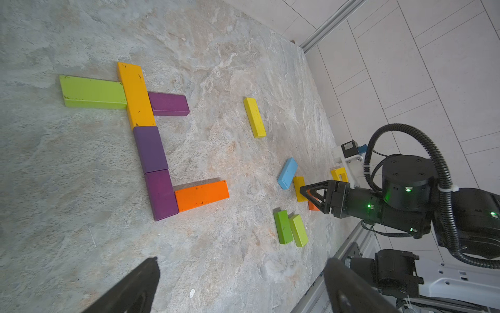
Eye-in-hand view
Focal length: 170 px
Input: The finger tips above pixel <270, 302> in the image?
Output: Yes.
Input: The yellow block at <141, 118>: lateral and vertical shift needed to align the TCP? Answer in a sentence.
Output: Move 13.6 centimeters left and 3.4 centimeters up to align with the yellow block at <141, 118>.
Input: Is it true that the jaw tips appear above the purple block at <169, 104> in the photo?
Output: No.
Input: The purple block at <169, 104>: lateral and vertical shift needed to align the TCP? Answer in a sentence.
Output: Move 11.2 centimeters left and 4.3 centimeters up to align with the purple block at <169, 104>.
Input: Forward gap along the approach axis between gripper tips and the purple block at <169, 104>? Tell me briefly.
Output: About 21.3 centimeters along the axis.
